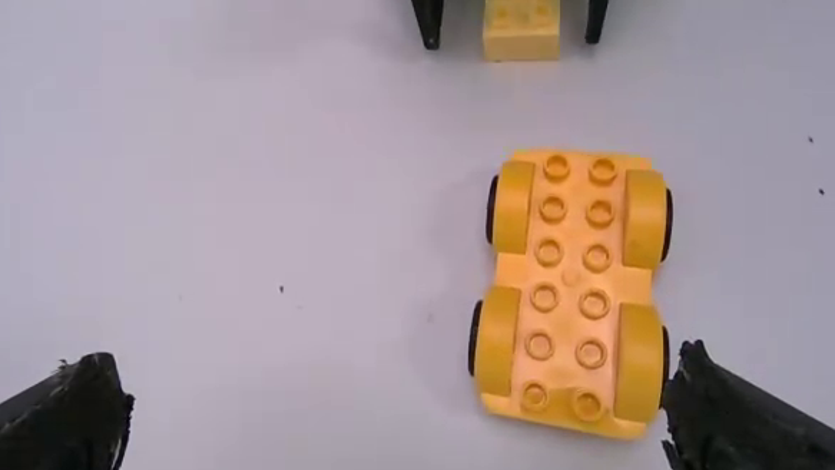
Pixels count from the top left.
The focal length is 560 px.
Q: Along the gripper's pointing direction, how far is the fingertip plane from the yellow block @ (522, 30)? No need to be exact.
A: 7 inches.
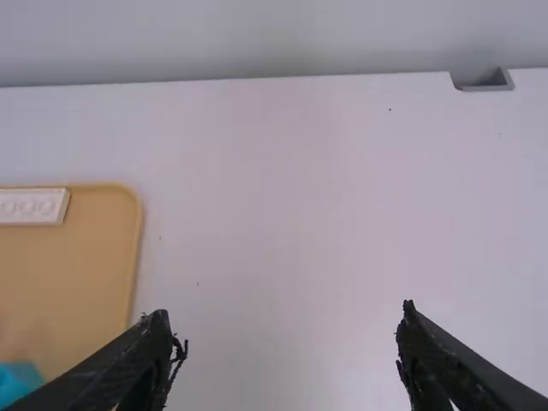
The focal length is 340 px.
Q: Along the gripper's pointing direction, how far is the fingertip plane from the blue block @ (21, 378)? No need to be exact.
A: 3 inches.
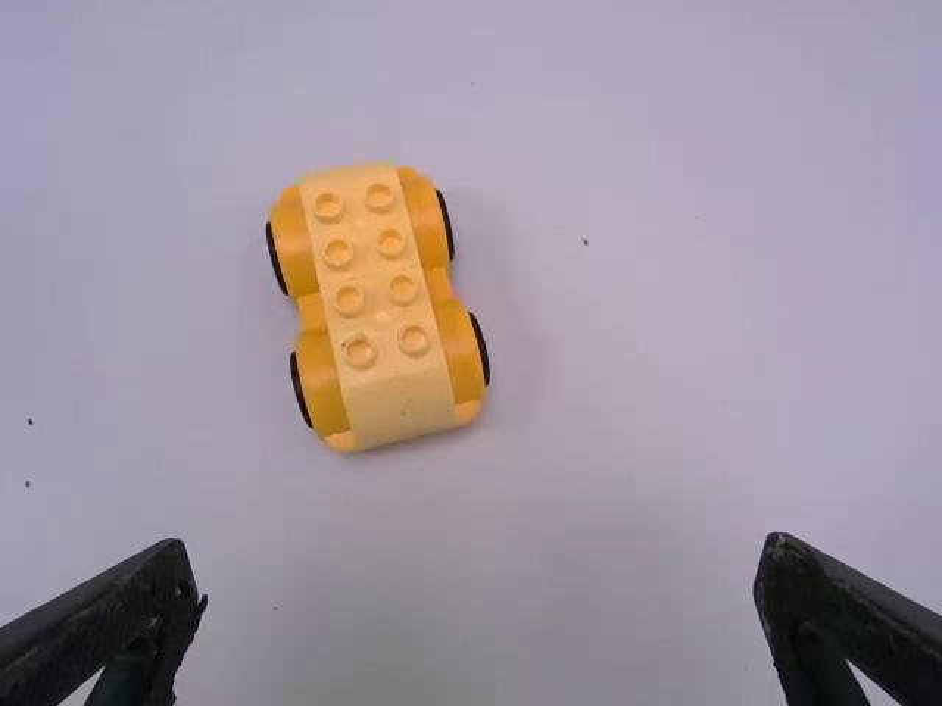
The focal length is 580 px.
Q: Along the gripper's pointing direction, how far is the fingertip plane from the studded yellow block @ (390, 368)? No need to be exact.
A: 3 inches.
